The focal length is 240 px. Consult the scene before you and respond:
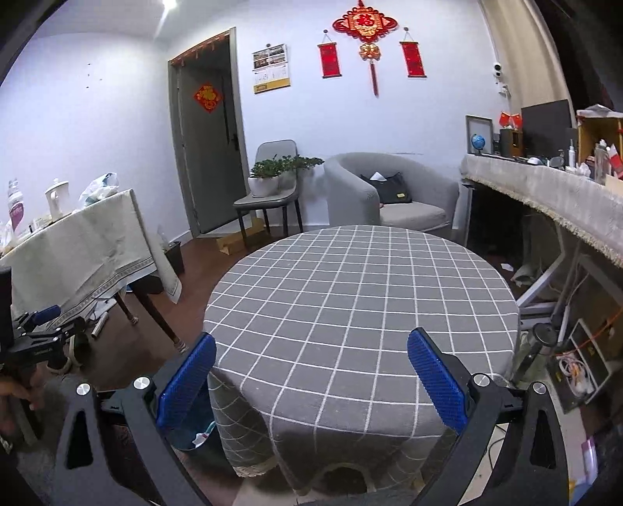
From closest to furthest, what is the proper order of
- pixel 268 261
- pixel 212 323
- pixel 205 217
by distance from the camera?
1. pixel 212 323
2. pixel 268 261
3. pixel 205 217

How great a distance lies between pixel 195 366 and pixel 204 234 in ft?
8.89

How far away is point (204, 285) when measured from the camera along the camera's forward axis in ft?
4.78

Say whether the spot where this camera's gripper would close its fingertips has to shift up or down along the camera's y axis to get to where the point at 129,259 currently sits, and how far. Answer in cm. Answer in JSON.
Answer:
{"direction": "up", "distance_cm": 4.5}

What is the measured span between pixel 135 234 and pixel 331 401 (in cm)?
74.9

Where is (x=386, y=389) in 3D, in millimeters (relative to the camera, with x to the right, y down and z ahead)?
(68, 115, 186)

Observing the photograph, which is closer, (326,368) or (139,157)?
(326,368)

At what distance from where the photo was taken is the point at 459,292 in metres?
0.30

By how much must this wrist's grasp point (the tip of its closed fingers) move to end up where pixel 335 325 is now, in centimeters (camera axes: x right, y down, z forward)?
(2.9, 3.9, 14.8)

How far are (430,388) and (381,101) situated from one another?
1.85 m

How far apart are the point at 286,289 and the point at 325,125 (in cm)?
164.1

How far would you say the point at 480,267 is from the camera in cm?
34.7

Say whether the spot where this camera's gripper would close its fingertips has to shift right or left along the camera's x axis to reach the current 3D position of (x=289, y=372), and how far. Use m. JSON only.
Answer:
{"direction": "left", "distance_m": 0.023}

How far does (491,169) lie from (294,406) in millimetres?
1483

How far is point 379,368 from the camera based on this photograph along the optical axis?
21.1 cm

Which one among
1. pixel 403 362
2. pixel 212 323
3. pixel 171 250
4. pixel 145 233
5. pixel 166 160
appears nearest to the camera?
pixel 403 362

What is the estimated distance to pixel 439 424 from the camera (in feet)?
0.47

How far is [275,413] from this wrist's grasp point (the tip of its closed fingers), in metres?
0.11

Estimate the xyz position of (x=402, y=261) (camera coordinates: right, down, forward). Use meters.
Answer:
(0.161, -0.002, 0.402)

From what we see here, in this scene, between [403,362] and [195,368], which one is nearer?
[195,368]

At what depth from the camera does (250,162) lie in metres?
1.88

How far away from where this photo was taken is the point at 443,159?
1.46 metres

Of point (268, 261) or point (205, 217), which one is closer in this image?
point (268, 261)

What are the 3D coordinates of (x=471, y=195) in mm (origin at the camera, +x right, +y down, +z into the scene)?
(1066, -445, 1278)

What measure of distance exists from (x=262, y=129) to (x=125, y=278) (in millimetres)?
1618

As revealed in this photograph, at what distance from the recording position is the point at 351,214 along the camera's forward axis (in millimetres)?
1147

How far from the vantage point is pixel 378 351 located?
23.2 cm
